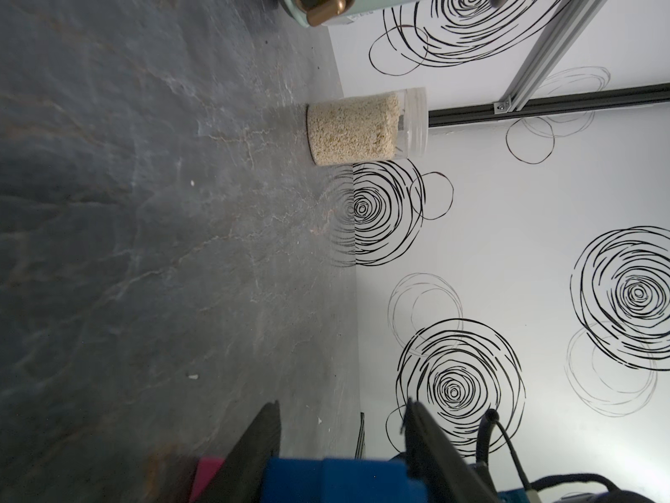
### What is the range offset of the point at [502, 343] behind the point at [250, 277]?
About 521 mm.

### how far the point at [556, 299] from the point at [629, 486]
About 411 mm.

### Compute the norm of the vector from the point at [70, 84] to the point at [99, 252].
About 40 mm.

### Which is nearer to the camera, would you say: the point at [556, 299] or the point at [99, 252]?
The point at [99, 252].

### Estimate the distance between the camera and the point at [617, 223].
About 659 mm.

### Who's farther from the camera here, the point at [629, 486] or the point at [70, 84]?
The point at [629, 486].

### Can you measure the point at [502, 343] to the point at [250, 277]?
About 723 mm.

